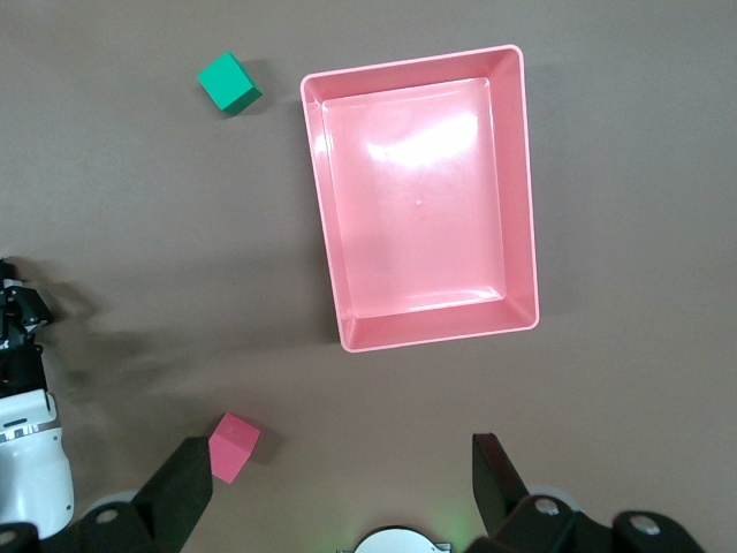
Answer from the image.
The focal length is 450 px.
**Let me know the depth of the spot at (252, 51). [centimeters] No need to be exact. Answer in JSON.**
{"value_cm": 56}

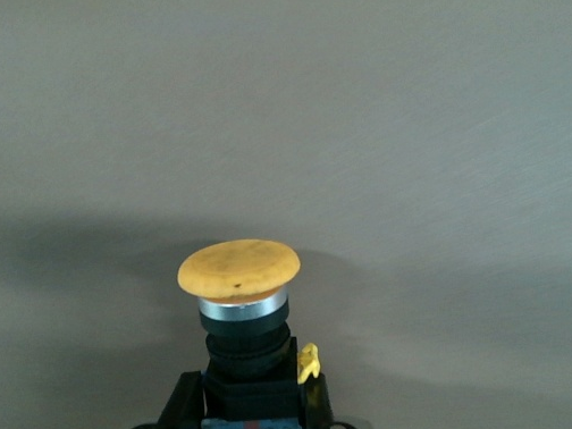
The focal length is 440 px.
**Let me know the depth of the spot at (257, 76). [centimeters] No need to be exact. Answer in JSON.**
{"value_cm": 19}

